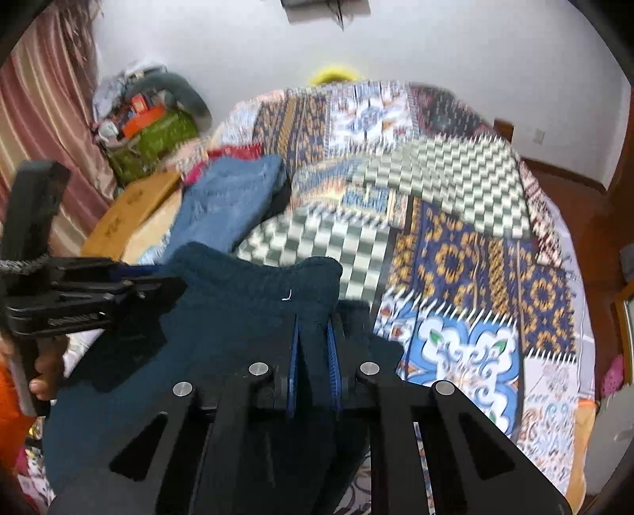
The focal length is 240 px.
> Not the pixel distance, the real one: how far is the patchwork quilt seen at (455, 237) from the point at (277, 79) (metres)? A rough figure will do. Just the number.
1.33
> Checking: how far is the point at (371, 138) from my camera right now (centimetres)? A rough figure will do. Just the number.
41
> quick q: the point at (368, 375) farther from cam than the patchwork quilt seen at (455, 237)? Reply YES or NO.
NO
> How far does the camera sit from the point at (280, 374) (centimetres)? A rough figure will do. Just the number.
7
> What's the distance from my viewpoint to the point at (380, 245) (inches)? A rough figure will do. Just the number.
9
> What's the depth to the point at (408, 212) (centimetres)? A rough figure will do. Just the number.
25
